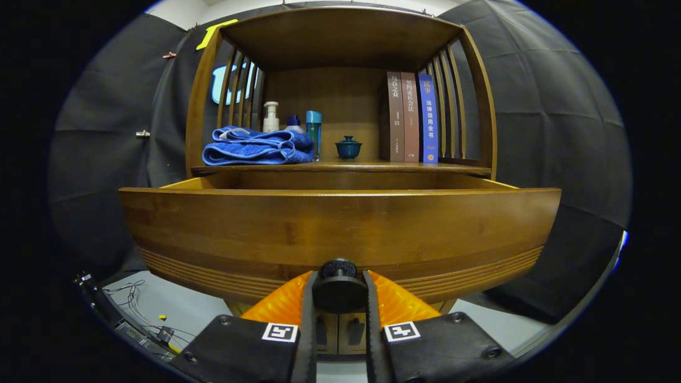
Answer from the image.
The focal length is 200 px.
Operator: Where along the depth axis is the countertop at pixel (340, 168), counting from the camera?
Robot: 28.6 cm
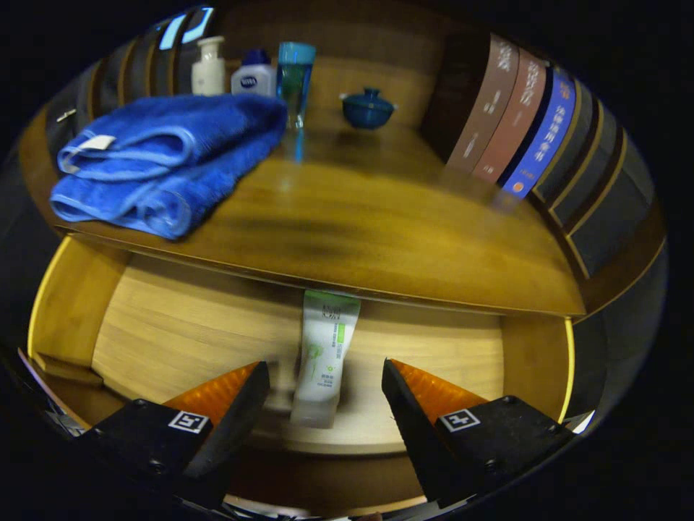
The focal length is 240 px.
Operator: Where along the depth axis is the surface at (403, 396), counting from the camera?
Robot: 9.5 cm
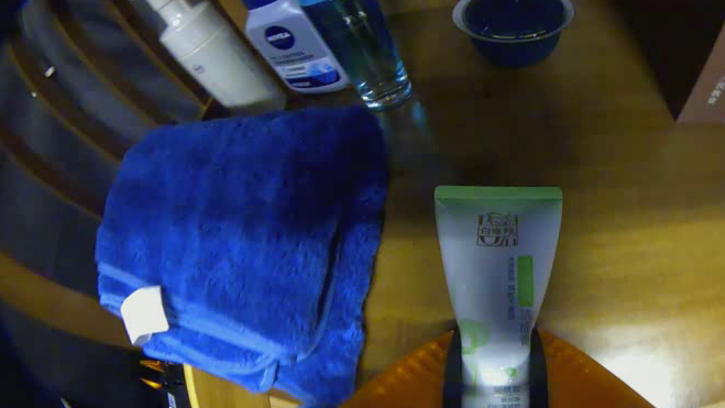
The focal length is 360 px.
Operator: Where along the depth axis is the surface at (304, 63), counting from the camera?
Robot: 25.4 cm
